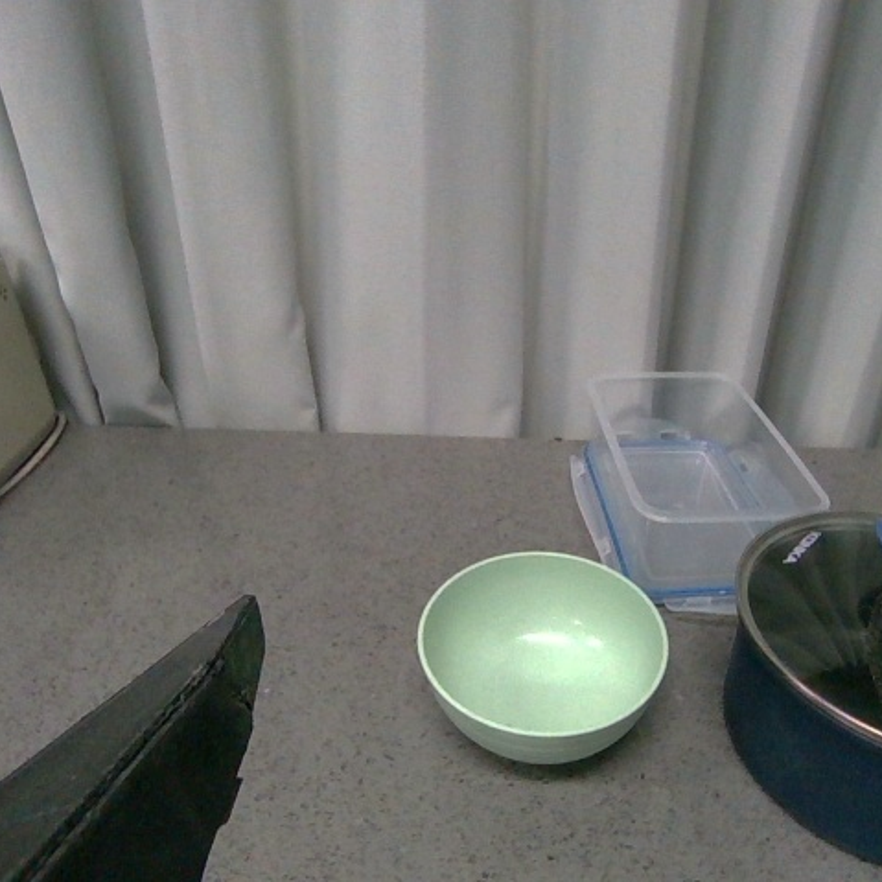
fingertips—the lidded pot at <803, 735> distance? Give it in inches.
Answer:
11.7
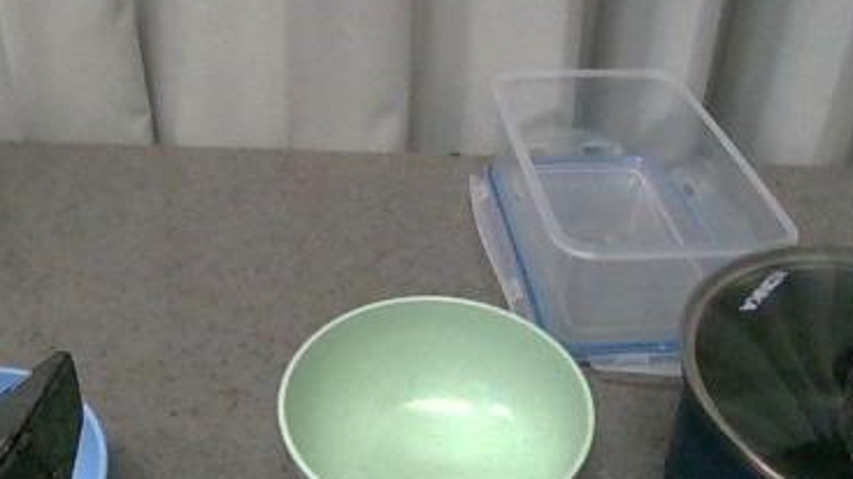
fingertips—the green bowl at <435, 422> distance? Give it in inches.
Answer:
14.4
